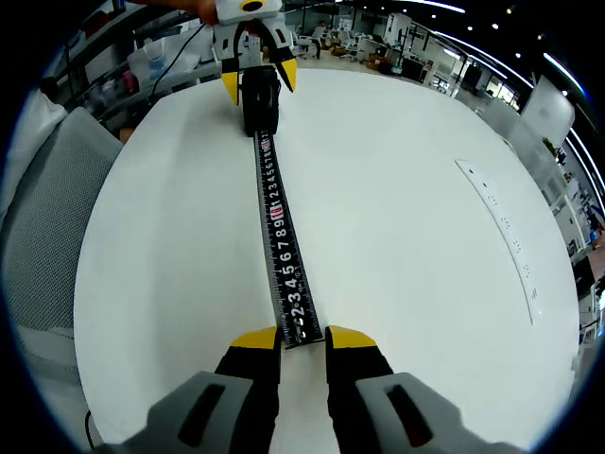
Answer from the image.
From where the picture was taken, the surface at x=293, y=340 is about 0.109 m away.
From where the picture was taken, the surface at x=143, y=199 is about 0.175 m away.
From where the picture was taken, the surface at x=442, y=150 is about 0.265 m away.
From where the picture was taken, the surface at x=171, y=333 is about 0.116 m away.
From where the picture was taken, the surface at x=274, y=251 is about 0.142 m away.
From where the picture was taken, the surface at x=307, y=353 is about 0.121 m away.
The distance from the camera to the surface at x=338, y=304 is 0.140 m.
